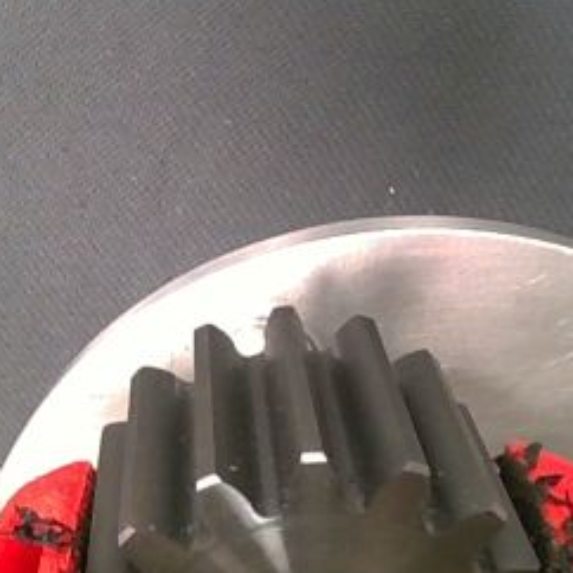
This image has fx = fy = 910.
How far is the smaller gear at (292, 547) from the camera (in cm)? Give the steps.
Physical size ~ 3.9 cm
Endpoints: (89, 551), (529, 543)
Size in the image = sqrt((529 - 89)**2 + (551 - 543)**2) = 440 px
Depth = focal length * physical size / size in the image = 910 * 3.9 / 440 = 8.1 cm
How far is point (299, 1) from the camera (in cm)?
12.9
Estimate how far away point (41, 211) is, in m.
0.138
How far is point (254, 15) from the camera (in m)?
0.130
